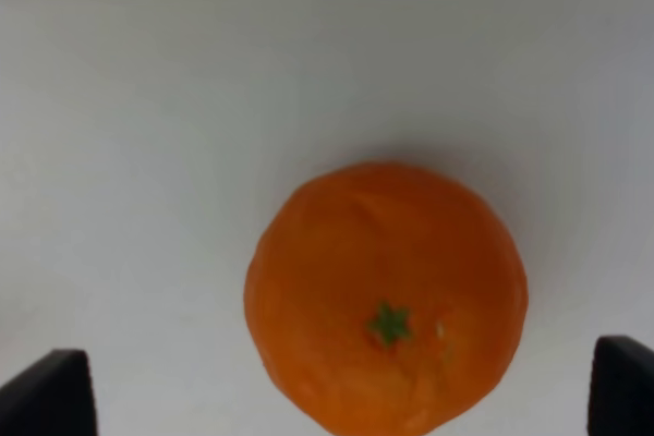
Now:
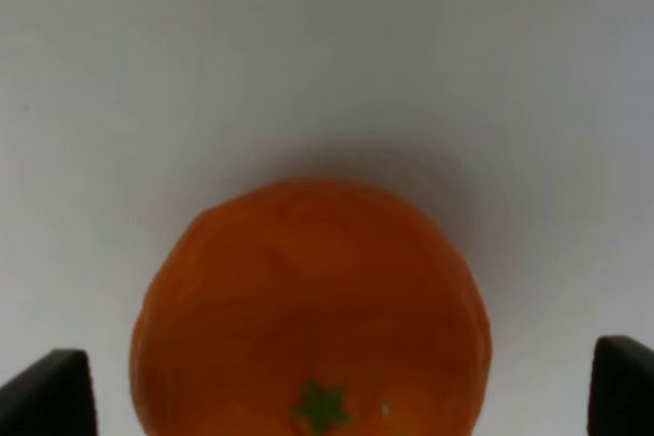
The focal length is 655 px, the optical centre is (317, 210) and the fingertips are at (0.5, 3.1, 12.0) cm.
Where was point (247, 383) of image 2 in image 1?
[332, 303]
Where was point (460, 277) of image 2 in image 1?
[504, 238]
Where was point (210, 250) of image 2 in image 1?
[308, 205]
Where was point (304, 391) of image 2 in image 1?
[378, 312]
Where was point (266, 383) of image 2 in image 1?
[347, 304]
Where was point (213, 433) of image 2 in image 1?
[303, 340]
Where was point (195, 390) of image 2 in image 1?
[291, 307]
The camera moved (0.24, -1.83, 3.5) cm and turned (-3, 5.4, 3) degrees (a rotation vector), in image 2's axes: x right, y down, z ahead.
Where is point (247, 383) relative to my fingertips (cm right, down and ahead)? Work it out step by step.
In image 1: (332, 303)
Lens distortion: small
Corrected for the turn = (332, 303) rotated by (3, -5.4, -3) degrees = (274, 269)
Parallax in y = 269 - 383 = -114 px
Pixels from centre = 269 - 210 = 59 px
Depth = (focal length * move down - pixels from centre * move ahead) / parallax = (655 * (-1.83) - 59 * 3.5) / (-114) = (-1198.65 - 206.5) / (-114) = -1405.15 / (-114) = 12.3 cm
Right of the camera = (x - centre x) * depth / focal length = (247 - 317) * 12.3 / 655 = -1.3 cm
Down from the camera = (y - centre y) * depth / focal length = (383 - 210) * 12.3 / 655 = 3.2 cm
Offset = (right, down, depth) - fingertips = (-1.3, 3.2, 12.3) - (0.5, 3.1, 12.0) = (-1.8, 0.1, 0.3) cm
Between the fingers? yes
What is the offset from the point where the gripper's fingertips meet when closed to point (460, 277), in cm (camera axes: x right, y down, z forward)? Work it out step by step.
In image 1: (504, 238)
Lens distortion: small
Corrected for the turn = (504, 238) rotated by (3, -5.4, -3) degrees = (439, 195)
Parallax in y = 195 - 277 = -82 px
Pixels from centre = 195 - 210 = -15 px
Depth = (focal length * move down - pixels from centre * move ahead) / parallax = (655 * (-1.83) - (-15) * 3.5) / (-82) = (-1198.65 - (-52.5)) / (-82) = -1146.15 / (-82) = 14.0 cm
Right of the camera = (x - centre x) * depth / focal length = (460 - 317) * 14.0 / 655 = 3.1 cm
Down from the camera = (y - centre y) * depth / focal length = (277 - 210) * 14.0 / 655 = 1.4 cm
Offset = (right, down, depth) - fingertips = (3.1, 1.4, 14.0) - (0.5, 3.1, 12.0) = (2.6, -1.7, 2.0) cm
Between the fingers? no
